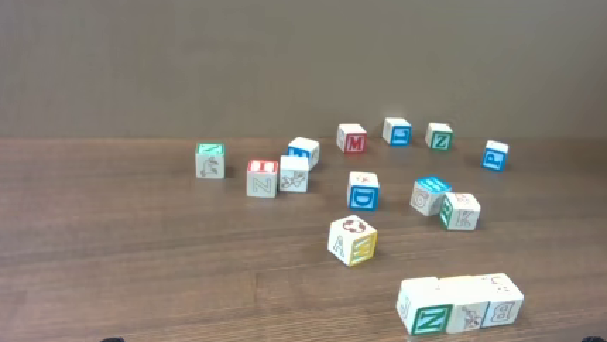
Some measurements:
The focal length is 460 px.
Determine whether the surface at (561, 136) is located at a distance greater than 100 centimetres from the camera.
No

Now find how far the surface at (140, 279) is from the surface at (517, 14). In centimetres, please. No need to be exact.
About 59 centimetres

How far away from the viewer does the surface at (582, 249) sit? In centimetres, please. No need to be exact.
About 44 centimetres

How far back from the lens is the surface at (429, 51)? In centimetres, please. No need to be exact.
About 63 centimetres

